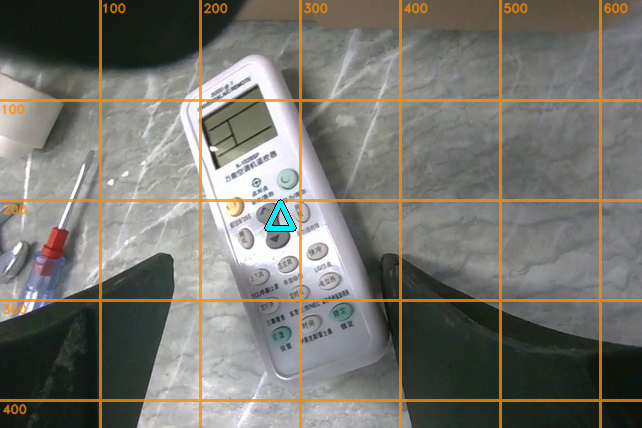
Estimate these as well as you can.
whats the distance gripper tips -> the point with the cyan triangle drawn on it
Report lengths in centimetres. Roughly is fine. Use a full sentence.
Measured at the fingertips, my distance to the point with the cyan triangle drawn on it is 2 centimetres.
